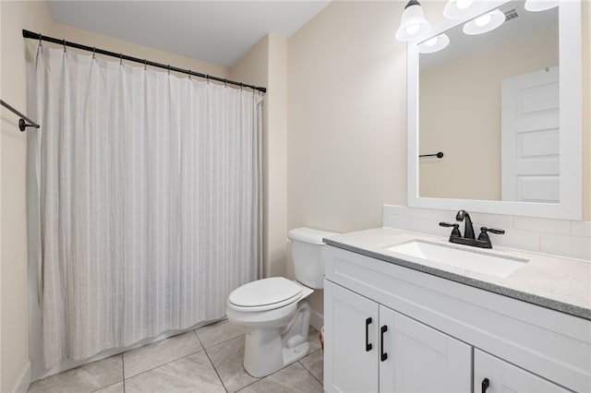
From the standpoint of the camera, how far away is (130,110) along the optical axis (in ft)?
5.76

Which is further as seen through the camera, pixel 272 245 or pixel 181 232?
pixel 272 245

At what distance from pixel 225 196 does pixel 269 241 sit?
0.54m

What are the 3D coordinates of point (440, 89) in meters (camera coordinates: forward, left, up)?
(1.33, -0.73, 0.54)

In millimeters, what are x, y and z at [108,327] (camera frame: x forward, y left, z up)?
(1699, 1212, -853)

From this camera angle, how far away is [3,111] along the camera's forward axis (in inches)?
47.3

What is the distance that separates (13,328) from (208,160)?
1.40 meters

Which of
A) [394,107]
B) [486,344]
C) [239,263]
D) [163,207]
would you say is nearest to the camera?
[486,344]

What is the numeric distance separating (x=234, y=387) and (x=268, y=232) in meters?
1.12

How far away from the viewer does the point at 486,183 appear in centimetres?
116

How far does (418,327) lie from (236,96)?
6.72 feet

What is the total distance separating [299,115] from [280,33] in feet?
2.44

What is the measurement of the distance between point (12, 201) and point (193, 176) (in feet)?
3.12

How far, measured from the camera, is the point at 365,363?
3.54ft

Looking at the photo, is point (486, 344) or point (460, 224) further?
point (460, 224)

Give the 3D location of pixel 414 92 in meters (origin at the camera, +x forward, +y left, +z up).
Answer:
(1.40, -0.63, 0.55)

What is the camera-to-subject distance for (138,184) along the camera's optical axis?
5.85 feet

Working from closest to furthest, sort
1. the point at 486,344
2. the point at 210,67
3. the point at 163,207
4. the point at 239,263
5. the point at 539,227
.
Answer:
1. the point at 486,344
2. the point at 539,227
3. the point at 163,207
4. the point at 239,263
5. the point at 210,67

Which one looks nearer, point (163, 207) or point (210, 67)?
point (163, 207)

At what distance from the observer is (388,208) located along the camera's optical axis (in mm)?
1524

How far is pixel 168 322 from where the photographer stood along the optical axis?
192 centimetres

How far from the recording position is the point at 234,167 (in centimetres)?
218

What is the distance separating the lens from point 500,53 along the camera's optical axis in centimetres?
113
